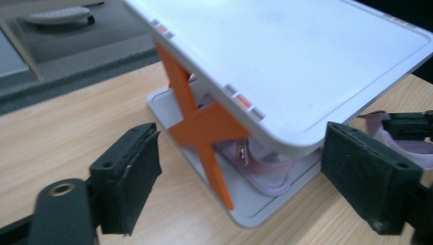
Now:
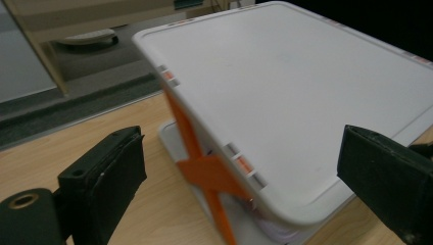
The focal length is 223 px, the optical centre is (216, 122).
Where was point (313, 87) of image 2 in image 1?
[302, 41]
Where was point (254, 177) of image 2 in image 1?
[253, 111]
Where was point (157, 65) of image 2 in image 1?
[150, 20]
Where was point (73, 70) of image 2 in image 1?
[45, 52]
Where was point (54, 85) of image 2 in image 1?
[26, 66]
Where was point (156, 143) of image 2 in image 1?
[146, 112]
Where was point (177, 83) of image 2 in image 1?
[172, 35]
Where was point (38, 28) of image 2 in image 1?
[1, 1]
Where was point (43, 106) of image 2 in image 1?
[14, 90]
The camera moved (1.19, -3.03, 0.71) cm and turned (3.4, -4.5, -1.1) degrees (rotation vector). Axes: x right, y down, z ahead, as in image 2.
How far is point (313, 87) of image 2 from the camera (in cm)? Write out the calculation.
In image 1: (302, 41)
Lens distortion: small
Without the rotation = (302, 41) rotated by (-3.4, 4.5, 1.1) degrees = (322, 55)
Parallax in y = 55 - 87 = -32 px
Pixels from centre = 55 - 122 = -67 px
Depth = (focal length * move down - pixels from centre * move ahead) / parallax = (223 * (-3.03) - (-67) * 0.71) / (-32) = (-675.69 - (-47.57)) / (-32) = -628.12 / (-32) = 19.6 cm
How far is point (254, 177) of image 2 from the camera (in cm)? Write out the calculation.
In image 1: (253, 111)
Lens distortion: small
Without the rotation = (253, 111) rotated by (-3.4, 4.5, 1.1) degrees = (271, 125)
Parallax in y = 125 - 177 = -52 px
Pixels from centre = 125 - 122 = 3 px
Depth = (focal length * move down - pixels from centre * move ahead) / parallax = (223 * (-3.03) - 3 * 0.71) / (-52) = (-675.69 - 2.13) / (-52) = -677.82 / (-52) = 13.0 cm
